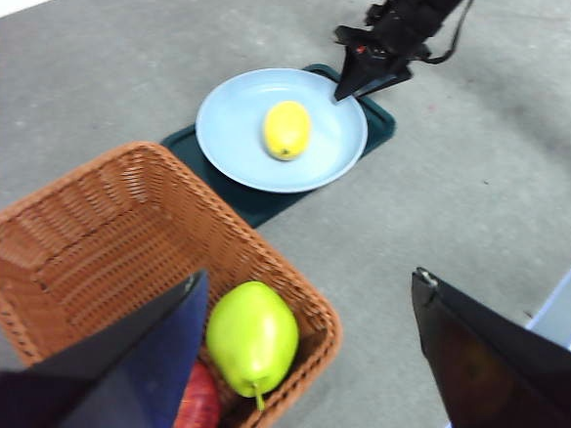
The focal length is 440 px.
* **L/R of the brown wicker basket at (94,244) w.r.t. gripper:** left
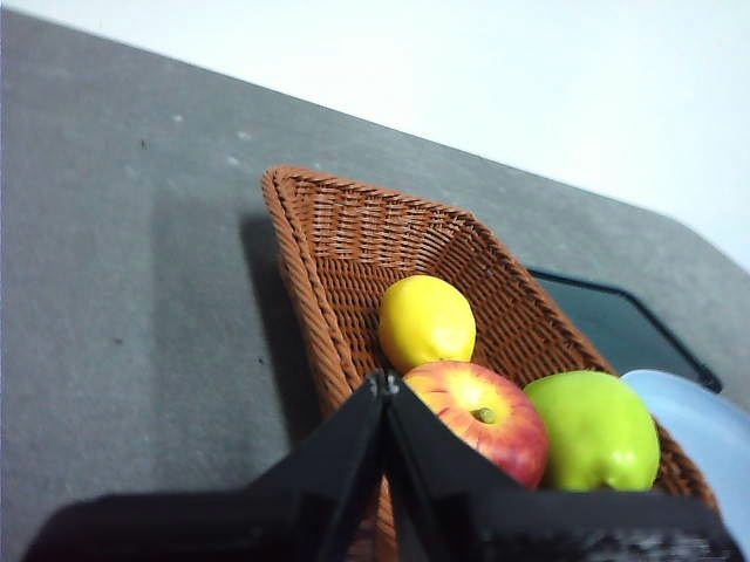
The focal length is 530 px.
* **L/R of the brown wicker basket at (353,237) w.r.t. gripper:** left
